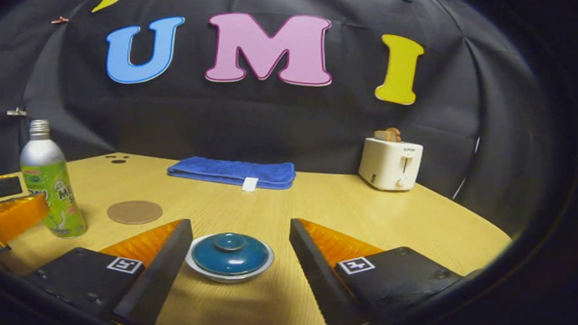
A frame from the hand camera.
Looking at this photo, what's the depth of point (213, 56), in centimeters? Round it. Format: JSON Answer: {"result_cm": 45}
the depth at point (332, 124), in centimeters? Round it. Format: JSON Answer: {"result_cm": 58}
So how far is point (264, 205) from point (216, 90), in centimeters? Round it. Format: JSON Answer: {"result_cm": 39}
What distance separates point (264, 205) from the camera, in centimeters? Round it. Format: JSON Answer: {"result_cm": 37}
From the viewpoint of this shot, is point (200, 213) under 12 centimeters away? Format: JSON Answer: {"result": false}
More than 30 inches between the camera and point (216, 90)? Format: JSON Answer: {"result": false}
